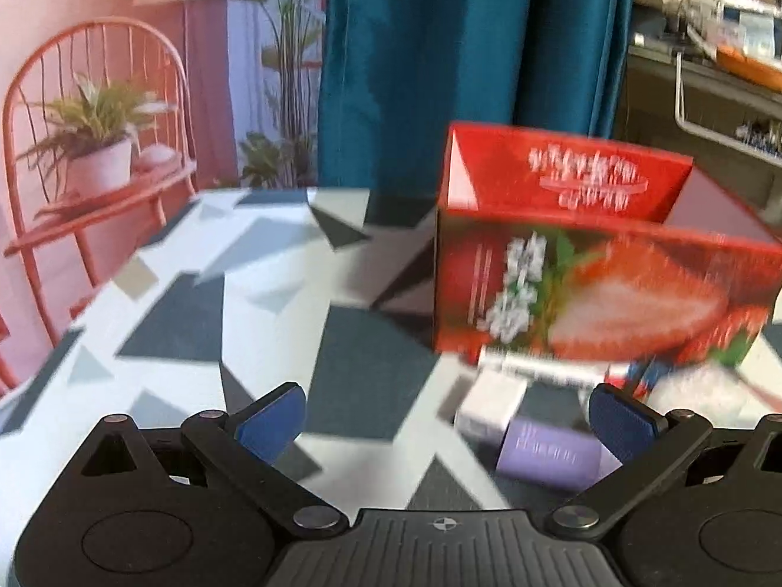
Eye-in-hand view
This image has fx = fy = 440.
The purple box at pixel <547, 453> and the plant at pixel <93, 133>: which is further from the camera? the plant
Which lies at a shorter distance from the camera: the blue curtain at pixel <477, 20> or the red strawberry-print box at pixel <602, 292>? the red strawberry-print box
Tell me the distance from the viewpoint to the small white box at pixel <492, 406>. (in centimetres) 28.4 centimetres
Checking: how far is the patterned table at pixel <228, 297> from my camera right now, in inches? 15.3 inches
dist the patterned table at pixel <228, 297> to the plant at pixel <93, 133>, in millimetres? 560 millimetres
